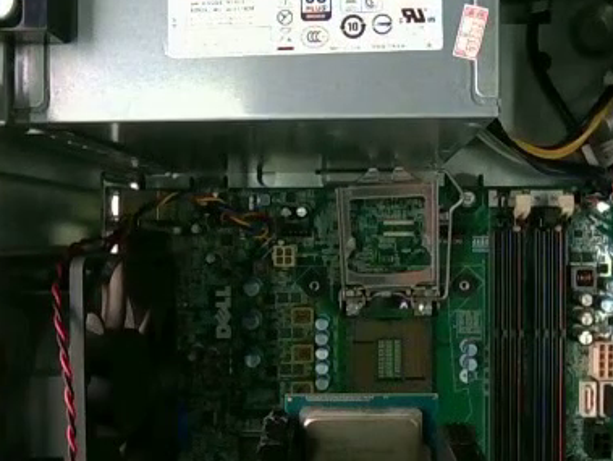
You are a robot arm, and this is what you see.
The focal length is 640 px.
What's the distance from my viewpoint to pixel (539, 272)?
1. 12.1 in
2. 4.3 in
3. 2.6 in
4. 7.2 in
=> 1
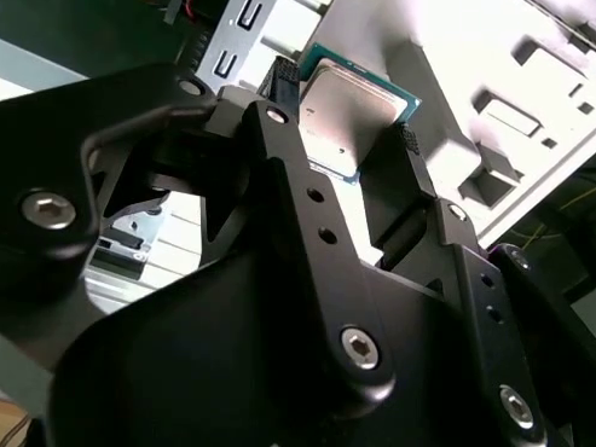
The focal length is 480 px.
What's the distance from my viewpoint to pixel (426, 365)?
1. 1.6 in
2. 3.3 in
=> 2
